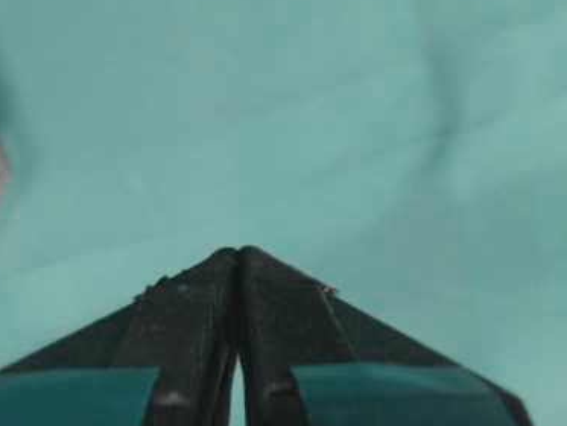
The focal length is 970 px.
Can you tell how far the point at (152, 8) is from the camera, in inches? Roughly 15.6 inches.
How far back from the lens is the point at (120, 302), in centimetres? 44.7 centimetres.
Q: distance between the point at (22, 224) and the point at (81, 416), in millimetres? About 333 millimetres.
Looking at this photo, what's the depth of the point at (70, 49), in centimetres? Its depth is about 39.3 centimetres.
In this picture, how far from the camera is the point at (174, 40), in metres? That's 0.403 metres.
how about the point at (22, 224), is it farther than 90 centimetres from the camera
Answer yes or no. No
